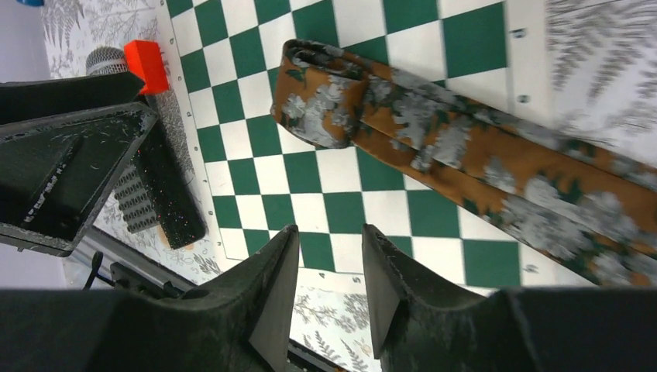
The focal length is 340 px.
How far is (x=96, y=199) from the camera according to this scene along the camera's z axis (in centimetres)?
17.6

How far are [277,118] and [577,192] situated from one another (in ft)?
0.644

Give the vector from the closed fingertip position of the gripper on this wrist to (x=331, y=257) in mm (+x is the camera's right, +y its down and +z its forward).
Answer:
(1, 43, 156)

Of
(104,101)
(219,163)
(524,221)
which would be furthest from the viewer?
(219,163)

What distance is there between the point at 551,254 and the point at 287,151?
213mm

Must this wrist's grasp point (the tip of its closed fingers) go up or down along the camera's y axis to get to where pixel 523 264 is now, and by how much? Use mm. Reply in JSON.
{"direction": "down", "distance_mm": 32}

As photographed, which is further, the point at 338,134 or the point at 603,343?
the point at 338,134

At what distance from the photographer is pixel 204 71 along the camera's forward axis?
0.329 metres

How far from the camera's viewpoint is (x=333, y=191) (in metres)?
0.287

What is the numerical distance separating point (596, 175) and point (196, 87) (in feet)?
1.115

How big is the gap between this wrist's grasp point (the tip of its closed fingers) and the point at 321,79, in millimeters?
108

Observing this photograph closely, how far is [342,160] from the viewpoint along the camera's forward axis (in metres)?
0.275

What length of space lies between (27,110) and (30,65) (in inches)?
18.82

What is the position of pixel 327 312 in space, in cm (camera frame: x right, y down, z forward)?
(-0.4, 12.0, 32.7)

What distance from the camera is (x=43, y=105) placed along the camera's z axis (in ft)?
0.699

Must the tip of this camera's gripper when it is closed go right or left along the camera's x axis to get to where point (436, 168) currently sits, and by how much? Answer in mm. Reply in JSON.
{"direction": "right", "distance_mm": 72}

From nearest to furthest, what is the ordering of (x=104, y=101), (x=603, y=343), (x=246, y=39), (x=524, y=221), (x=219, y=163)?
(x=603, y=343), (x=524, y=221), (x=104, y=101), (x=246, y=39), (x=219, y=163)

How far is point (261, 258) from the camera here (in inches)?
4.00

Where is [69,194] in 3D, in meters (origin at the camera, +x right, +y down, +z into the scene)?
(-0.135, 0.003, 0.171)

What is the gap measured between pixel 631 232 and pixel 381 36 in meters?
0.190

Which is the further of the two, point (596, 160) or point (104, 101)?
point (104, 101)

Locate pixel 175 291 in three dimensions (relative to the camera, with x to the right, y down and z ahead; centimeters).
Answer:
(-21.1, 13.8, 45.0)

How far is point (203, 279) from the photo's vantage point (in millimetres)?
423

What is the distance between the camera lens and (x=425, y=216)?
25.1 cm

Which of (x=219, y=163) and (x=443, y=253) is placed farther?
(x=219, y=163)

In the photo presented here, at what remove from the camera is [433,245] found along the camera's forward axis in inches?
9.96

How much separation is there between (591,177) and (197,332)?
0.710ft
